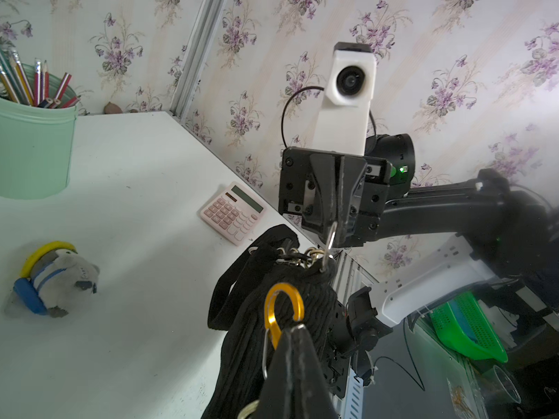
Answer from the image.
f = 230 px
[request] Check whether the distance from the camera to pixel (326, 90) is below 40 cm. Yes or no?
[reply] yes
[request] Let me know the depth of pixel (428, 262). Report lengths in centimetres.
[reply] roughly 40 cm
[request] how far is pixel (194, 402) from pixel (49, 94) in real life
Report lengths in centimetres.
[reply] roughly 48 cm
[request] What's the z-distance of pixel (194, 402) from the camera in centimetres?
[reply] roughly 34 cm
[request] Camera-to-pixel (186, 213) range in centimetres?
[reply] roughly 54 cm
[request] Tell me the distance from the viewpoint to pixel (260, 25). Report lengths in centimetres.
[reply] roughly 66 cm
